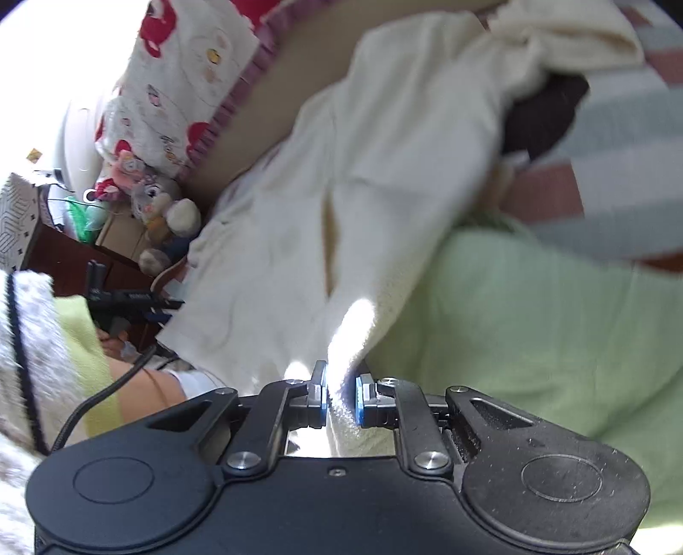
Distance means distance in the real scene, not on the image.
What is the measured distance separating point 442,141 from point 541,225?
0.132 metres

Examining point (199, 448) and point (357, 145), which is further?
point (357, 145)

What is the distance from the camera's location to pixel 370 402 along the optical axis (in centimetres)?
9.4

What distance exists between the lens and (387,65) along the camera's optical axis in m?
0.333

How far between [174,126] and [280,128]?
0.341m

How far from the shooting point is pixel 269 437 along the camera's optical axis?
0.214ft

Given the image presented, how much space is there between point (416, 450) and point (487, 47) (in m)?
0.407

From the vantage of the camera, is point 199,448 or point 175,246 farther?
point 175,246

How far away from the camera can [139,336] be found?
833mm

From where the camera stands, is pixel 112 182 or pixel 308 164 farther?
pixel 112 182

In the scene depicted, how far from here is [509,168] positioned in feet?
0.716

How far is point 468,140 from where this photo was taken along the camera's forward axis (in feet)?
0.794

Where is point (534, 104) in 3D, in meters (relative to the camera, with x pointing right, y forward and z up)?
(0.179, 0.209, 0.177)

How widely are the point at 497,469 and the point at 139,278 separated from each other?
3.468 ft

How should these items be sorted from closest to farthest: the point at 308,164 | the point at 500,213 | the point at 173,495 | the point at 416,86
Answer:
the point at 173,495, the point at 500,213, the point at 416,86, the point at 308,164

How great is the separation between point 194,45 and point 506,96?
674 mm

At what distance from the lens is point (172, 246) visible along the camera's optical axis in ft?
3.181

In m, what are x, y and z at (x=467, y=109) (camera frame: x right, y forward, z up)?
(0.125, 0.253, 0.184)

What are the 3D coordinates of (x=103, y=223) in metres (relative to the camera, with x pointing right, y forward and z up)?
(-0.885, 0.923, 0.279)

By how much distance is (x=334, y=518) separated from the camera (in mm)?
43

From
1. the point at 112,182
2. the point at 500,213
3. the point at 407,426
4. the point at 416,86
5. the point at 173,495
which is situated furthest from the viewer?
the point at 112,182

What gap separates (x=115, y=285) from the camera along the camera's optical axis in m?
0.790

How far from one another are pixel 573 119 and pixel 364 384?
272 millimetres
